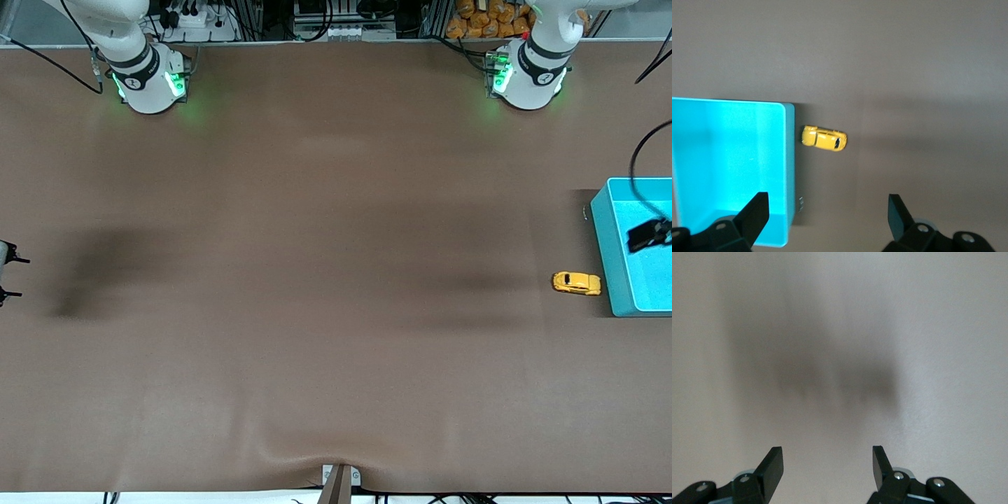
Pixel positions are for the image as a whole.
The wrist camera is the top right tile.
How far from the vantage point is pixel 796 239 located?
1.852 feet

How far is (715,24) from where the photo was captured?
458mm

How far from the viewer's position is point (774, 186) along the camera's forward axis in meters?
0.533

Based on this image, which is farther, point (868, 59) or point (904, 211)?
point (868, 59)

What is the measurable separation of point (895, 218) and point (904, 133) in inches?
15.22

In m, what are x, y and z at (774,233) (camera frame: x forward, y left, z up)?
(0.488, 0.162, -0.254)

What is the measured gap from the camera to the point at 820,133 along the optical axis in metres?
0.475

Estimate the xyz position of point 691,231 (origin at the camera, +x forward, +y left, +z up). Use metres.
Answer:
(0.475, 0.353, -0.242)

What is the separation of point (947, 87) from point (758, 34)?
45.1cm

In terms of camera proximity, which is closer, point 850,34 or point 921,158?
point 850,34

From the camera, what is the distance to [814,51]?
46.3 cm

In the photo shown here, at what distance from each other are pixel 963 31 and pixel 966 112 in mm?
181

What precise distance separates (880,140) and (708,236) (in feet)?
1.417

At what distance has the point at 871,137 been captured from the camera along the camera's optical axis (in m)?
0.499

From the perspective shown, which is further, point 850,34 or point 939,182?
point 939,182

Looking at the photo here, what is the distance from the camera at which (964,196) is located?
52.1cm

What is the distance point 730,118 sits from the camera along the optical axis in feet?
1.641
